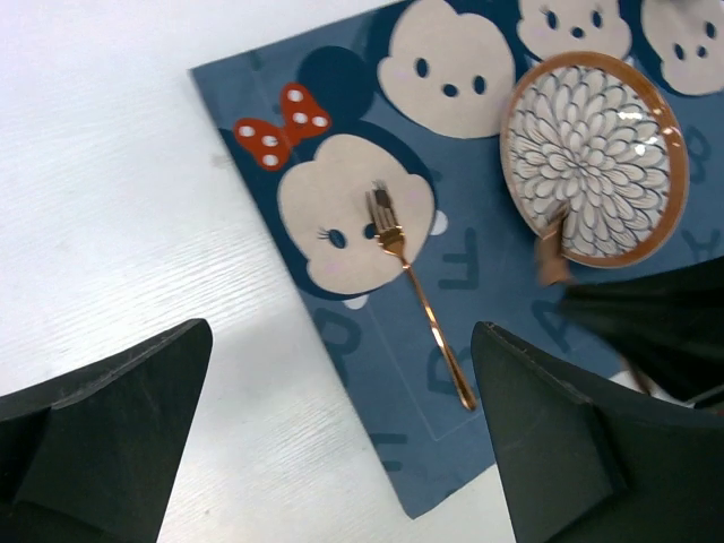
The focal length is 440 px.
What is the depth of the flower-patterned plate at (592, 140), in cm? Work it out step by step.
Physical span ≈ 20.2 cm
Opposite edges: (545, 61), (643, 258)
Apparent span = √((643 - 545)² + (258 - 61)²) = 220 px
Depth = focal length · physical span / apparent span = 440 · 20.2 / 220 = 40.4 cm
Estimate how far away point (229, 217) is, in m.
0.354
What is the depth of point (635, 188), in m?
0.440
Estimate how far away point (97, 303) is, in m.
0.327
